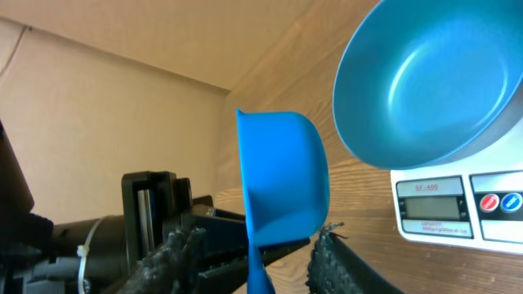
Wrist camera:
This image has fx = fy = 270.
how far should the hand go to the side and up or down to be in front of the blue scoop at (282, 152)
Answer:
0.5 inches to the right, 0.4 inches up.
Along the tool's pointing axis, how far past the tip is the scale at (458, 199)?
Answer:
5.0 inches.
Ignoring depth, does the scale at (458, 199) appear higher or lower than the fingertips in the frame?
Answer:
Higher.
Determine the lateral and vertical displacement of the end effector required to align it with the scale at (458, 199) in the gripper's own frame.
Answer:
7.1 inches to the right, 2.9 inches down.
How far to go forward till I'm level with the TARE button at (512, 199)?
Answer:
3.9 inches.
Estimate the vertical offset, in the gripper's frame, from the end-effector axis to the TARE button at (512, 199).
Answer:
2.1 inches down.
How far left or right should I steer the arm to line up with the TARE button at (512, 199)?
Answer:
7.8 inches to the right.
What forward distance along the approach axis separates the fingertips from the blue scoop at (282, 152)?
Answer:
2.0 inches.
